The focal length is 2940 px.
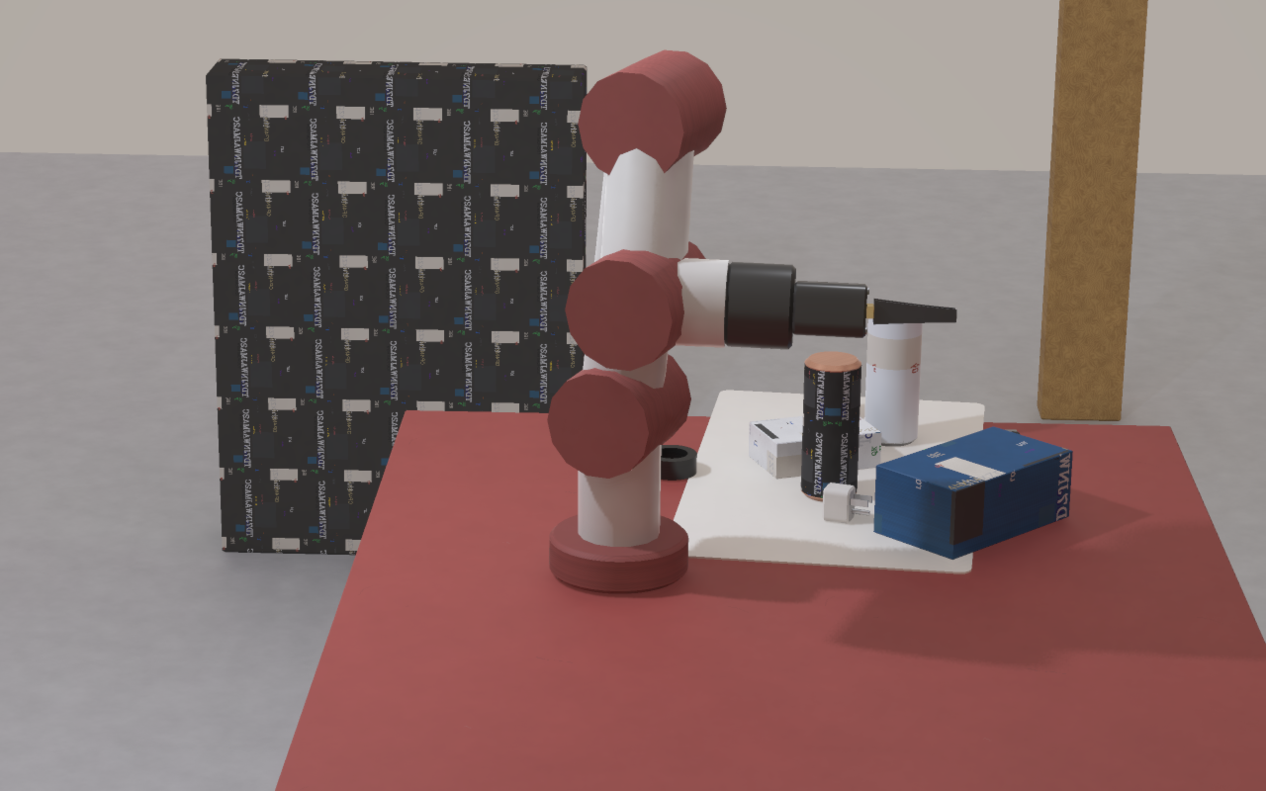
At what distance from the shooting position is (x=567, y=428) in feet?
8.21

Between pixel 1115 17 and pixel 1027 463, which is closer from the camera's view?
pixel 1027 463

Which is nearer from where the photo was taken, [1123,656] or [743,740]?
[743,740]

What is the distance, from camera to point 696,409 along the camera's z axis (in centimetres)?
545.5

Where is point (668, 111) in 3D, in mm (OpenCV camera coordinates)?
(28, -231, 2385)

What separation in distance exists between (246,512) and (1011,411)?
1531 mm

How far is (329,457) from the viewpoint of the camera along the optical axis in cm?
467.3

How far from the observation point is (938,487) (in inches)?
102.62

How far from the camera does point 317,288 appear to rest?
4.59 metres

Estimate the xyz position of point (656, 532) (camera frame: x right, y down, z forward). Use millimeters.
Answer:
(20, 119, 2556)

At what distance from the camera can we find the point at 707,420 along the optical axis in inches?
117.46

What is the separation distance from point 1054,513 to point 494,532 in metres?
0.52

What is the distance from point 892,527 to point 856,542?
0.04 meters

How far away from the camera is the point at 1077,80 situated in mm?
5220

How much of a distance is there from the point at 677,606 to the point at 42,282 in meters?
3.96

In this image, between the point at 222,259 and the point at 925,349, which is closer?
the point at 222,259

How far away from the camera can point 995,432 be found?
274.7 cm
